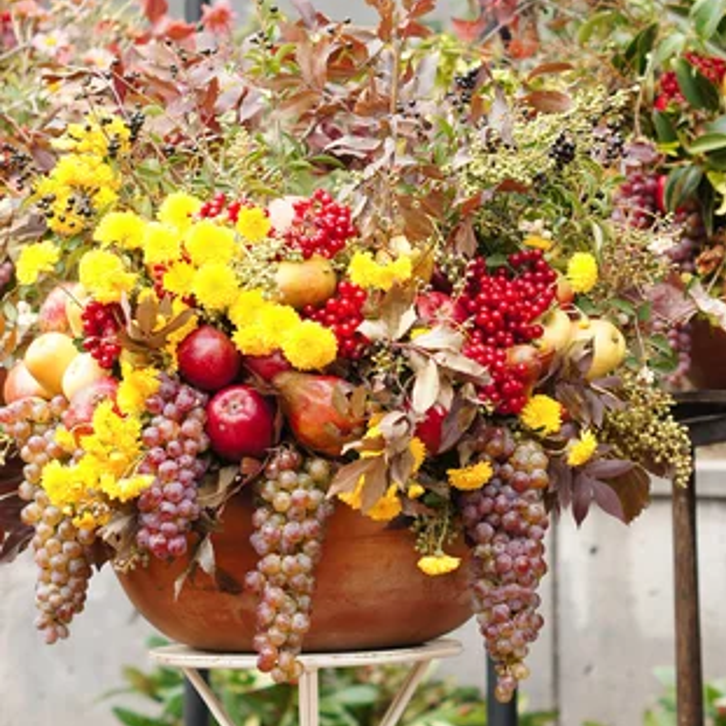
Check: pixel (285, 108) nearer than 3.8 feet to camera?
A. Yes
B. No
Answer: B.
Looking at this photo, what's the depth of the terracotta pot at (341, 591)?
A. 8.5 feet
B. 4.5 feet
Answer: A.
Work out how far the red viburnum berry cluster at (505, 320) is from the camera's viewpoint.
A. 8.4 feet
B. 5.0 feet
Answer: A.
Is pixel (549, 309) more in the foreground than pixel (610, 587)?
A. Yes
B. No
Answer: A.
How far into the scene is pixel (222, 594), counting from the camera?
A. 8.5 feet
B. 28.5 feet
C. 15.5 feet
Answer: A.
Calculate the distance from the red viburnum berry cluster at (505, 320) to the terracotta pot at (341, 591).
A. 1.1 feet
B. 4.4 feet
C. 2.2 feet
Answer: A.
